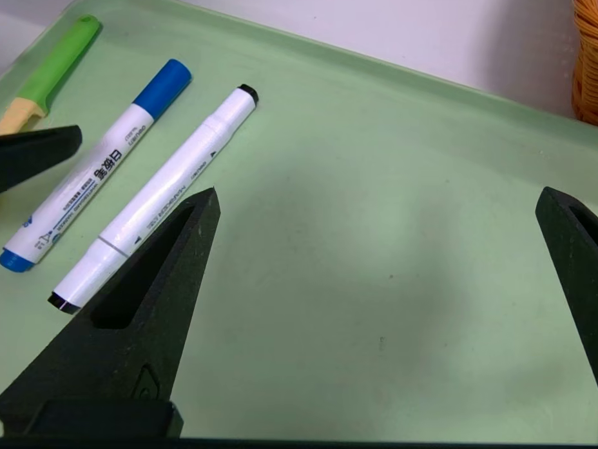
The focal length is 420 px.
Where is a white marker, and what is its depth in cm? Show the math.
Location: (126, 231)
Opposite edges: (57, 308), (255, 92)
Apparent span = √((255 − 57)² + (308 − 92)²) = 293 px
Physical span ≈ 15.1 cm
Depth = focal length × physical span ÷ apparent span = 420 × 15.1 ÷ 293 = 21.6 cm
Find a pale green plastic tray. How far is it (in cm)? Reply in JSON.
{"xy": [384, 327], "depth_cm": 20.6}
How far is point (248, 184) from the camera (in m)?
0.23
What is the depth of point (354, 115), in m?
0.25
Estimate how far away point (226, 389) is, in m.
0.20
